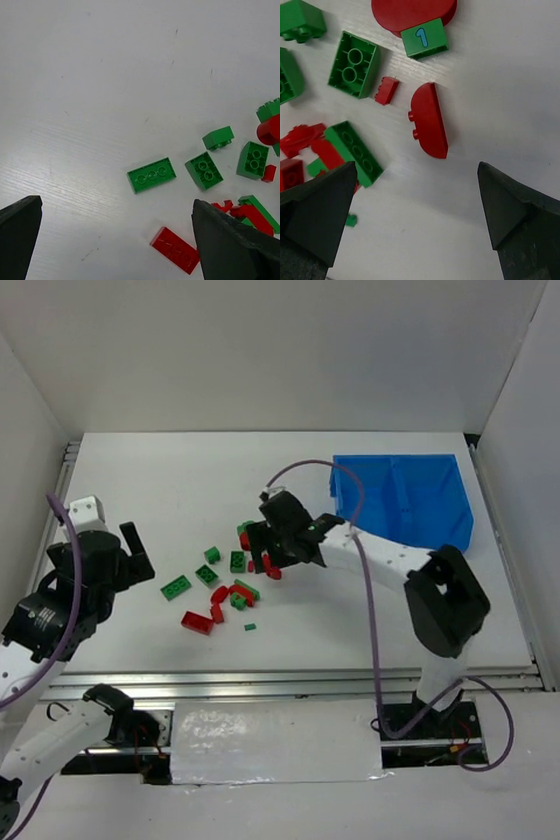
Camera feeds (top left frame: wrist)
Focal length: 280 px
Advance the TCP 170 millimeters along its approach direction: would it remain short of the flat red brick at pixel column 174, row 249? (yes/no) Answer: no
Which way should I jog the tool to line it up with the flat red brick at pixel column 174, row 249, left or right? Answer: right
